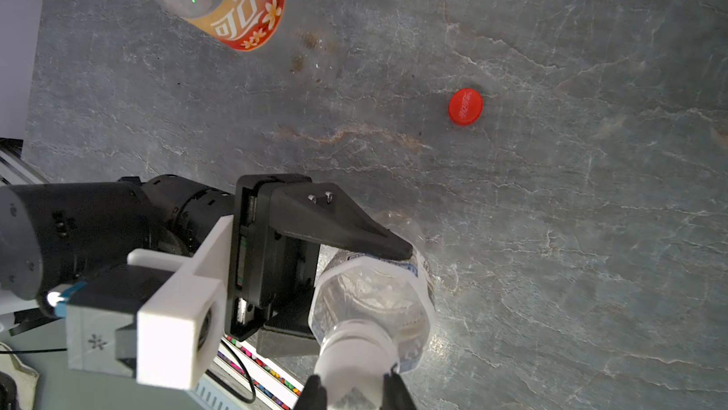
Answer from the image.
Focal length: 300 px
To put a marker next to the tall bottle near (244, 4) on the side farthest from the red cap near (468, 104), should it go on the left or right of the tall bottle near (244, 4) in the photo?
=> left
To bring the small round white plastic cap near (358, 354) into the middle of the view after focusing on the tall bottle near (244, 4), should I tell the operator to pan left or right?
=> right
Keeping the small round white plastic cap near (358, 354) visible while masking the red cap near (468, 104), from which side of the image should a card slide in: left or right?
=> right
